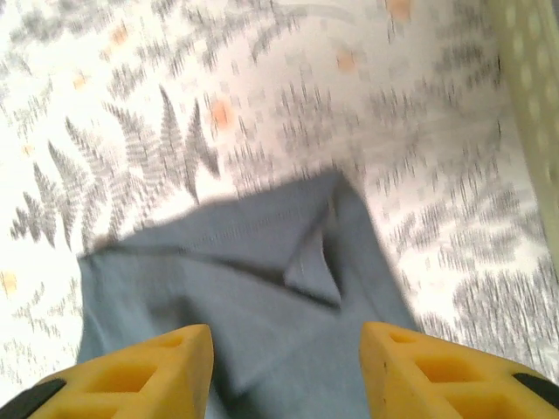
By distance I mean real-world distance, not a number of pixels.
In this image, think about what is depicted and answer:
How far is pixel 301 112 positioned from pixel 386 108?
0.046 m

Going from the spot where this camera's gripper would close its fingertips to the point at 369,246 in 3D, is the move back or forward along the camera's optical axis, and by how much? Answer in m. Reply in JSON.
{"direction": "forward", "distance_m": 0.083}

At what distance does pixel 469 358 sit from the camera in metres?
0.069

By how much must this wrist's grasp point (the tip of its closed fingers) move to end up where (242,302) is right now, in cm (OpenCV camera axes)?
(-2.3, 1.6, 9.4)

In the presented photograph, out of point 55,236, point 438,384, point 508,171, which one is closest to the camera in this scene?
point 438,384

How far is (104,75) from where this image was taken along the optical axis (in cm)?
22.5

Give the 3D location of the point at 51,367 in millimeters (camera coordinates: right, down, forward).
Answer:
(-144, 98, 210)

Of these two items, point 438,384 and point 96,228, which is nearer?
point 438,384

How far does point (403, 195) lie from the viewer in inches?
6.89

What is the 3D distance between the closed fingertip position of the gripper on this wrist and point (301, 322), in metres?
0.090

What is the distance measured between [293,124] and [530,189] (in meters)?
0.124

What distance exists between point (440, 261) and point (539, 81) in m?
0.088

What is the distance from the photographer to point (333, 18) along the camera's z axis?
0.636 feet

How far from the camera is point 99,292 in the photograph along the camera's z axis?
0.208 meters

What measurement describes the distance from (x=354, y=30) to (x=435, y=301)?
152 mm

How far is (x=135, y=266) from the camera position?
8.05 inches

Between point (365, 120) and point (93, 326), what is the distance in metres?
0.201

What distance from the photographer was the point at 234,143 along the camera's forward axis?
0.199m

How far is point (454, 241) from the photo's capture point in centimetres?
16.7

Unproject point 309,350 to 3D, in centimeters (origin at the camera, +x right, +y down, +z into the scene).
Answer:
(1.4, 7.4, 17.7)

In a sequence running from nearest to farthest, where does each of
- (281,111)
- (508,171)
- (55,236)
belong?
(508,171) < (281,111) < (55,236)

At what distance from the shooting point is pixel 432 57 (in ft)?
0.588

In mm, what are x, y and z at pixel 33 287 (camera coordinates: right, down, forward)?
(-162, 51, 219)

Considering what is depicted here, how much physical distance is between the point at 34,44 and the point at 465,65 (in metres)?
0.284

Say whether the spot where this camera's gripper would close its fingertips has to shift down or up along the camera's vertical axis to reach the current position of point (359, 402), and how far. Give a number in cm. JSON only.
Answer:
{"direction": "down", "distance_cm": 6.1}

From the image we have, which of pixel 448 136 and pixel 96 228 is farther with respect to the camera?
pixel 96 228

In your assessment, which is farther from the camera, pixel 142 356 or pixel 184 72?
pixel 184 72
